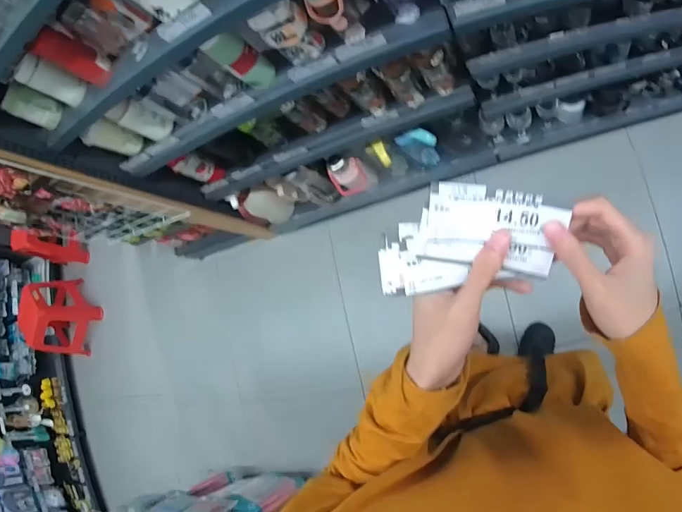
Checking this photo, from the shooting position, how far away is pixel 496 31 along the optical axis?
81.8 cm

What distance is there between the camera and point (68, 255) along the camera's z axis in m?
2.501

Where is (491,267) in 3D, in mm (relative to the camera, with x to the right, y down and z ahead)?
(102, 8, 282)

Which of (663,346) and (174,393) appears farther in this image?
(174,393)

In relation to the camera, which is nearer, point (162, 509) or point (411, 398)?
point (411, 398)

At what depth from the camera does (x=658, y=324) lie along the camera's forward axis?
0.831 feet

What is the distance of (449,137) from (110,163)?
3.434 feet

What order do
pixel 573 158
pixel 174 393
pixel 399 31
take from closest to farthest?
pixel 399 31 → pixel 573 158 → pixel 174 393

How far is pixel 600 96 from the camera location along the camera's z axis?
1096mm

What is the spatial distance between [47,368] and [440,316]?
310.3 cm

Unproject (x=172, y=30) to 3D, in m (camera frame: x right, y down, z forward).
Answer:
(-0.296, -0.366, 0.615)

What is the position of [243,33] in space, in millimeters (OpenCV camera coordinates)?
(-196, -413, 727)

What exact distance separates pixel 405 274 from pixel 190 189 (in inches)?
48.57

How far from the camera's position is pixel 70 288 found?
246.8 cm

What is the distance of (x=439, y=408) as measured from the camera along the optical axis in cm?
32.5

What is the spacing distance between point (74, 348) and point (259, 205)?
1.967 m

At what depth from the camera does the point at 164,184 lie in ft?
4.480

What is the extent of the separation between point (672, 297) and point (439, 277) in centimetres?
136.8

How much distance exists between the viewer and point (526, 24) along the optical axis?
0.775m

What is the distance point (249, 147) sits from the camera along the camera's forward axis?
1191mm

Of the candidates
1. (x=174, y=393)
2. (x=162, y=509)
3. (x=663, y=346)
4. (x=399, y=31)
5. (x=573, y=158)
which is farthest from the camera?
(x=174, y=393)

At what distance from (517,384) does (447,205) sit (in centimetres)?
38.2

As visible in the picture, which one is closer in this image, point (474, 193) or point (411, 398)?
point (474, 193)
